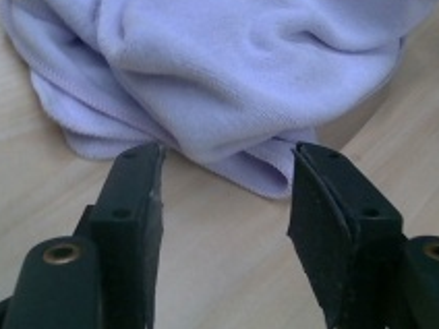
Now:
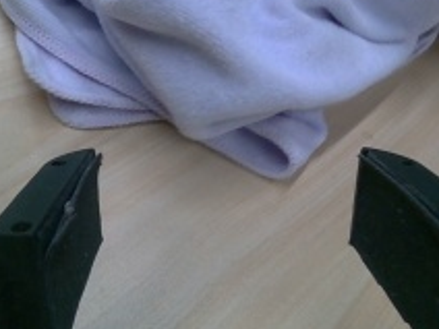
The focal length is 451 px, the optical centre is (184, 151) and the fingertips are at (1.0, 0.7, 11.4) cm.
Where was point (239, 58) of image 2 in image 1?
[233, 87]
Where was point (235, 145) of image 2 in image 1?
[236, 169]
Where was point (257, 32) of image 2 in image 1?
[247, 65]
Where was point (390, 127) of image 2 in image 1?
[378, 147]
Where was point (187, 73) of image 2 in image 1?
[189, 103]
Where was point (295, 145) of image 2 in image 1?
[291, 167]
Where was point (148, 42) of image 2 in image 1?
[152, 81]
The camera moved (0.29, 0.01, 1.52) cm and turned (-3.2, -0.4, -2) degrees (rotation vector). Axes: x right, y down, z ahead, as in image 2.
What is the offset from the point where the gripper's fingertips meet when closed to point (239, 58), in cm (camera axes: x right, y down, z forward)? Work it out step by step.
In image 1: (233, 87)
Lens distortion: small
Without the rotation = (233, 87) rotated by (3.2, 0.4, 2) degrees = (239, 63)
Disparity in y = 63 - 58 = 5 px, too small to triangulate
Depth ≈ 17.0 cm
Right of the camera = (x - centre x) · depth / focal length = (239 - 184) · 17.0 / 451 = 2.1 cm
Down from the camera = (y - centre y) · depth / focal length = (58 - 151) · 17.0 / 451 = -3.5 cm
Offset = (right, down, depth) - fingertips = (2.1, -3.5, 17.0) - (1.0, 0.7, 11.4) = (1.1, -4.2, 5.6) cm
Between the fingers? no
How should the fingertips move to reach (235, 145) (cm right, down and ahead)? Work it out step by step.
In image 1: (236, 169)
Lens distortion: small
Without the rotation = (236, 169) rotated by (3.2, 0.4, 2) degrees = (239, 146)
Disparity in x = 239 - 235 = 4 px, too small to triangulate
Depth ≈ 20.4 cm
Right of the camera = (x - centre x) · depth / focal length = (235 - 184) · 20.4 / 451 = 2.3 cm
Down from the camera = (y - centre y) · depth / focal length = (145 - 151) · 20.4 / 451 = -0.3 cm
Offset = (right, down, depth) - fingertips = (2.3, -0.3, 20.4) - (1.0, 0.7, 11.4) = (1.3, -1.0, 9.0) cm
Between the fingers? no
